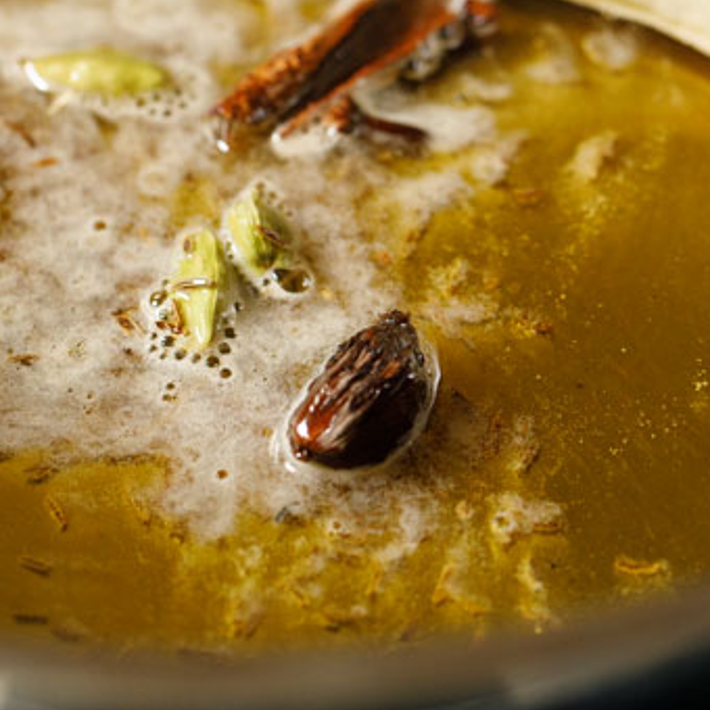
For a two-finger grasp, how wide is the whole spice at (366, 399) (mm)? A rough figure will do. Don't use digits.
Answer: Eleven millimetres.
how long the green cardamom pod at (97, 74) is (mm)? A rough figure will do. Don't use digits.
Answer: Sixteen millimetres.
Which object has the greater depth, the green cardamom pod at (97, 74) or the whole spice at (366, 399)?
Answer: The green cardamom pod.
